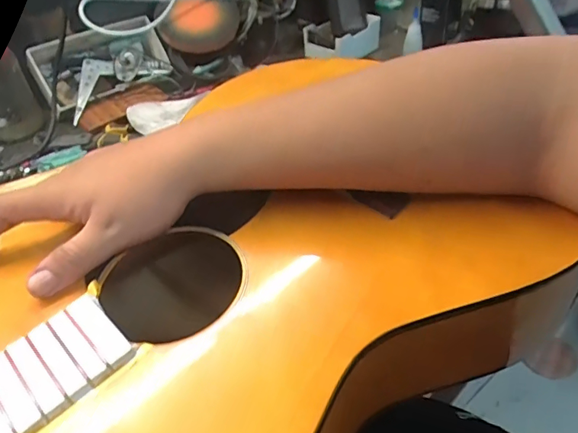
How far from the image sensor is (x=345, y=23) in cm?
81.1

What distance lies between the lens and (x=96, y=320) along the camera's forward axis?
28.0cm

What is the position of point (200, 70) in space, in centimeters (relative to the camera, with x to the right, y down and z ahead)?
(-13.8, -22.7, 72.8)

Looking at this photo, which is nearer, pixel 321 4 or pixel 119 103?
pixel 119 103

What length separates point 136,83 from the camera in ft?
2.199

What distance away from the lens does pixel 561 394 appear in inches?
44.18

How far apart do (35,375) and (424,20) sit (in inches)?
29.04

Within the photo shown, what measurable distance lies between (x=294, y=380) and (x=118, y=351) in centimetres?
10.2

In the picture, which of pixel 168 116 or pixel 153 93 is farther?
pixel 153 93

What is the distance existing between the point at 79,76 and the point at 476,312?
0.633 meters

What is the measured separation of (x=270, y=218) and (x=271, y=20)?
1.660 feet

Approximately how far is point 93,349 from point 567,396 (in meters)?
1.208

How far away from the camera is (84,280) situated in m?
0.309

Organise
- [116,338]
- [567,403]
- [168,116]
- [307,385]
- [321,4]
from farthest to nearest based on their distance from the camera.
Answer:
[567,403], [321,4], [168,116], [116,338], [307,385]

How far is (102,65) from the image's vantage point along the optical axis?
67.6 centimetres

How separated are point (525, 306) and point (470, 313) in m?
0.043

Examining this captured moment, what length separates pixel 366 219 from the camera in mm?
331

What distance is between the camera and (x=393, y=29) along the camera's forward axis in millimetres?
886

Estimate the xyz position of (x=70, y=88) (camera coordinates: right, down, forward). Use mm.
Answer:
(-314, -185, 673)

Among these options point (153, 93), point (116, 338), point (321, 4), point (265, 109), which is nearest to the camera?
point (116, 338)

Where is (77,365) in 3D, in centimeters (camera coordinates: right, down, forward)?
(-11.8, 8.3, 26.0)

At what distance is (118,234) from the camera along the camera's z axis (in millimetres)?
306

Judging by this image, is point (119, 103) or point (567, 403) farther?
point (567, 403)
